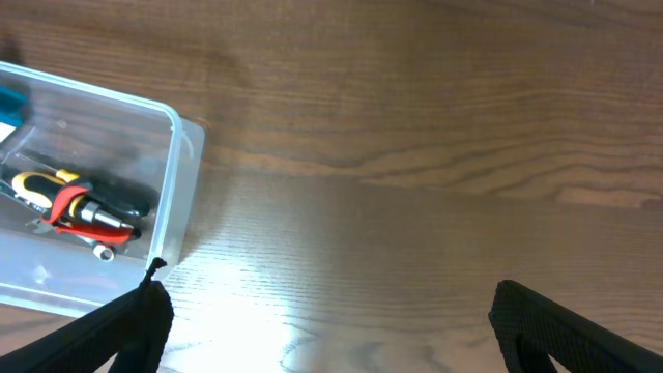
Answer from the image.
The tools at [84, 207] sits 327 mm from the camera.
From the hand's current position, the tools at [84, 207] is to the left.
